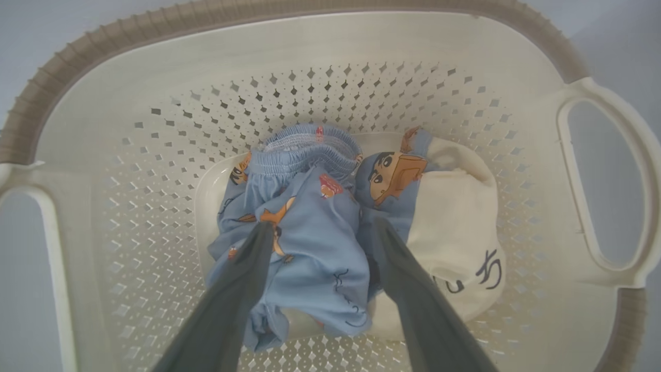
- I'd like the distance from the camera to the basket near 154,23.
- 122 millimeters
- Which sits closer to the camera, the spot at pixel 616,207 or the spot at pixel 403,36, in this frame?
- the spot at pixel 403,36
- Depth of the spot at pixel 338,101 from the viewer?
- 210 millimeters
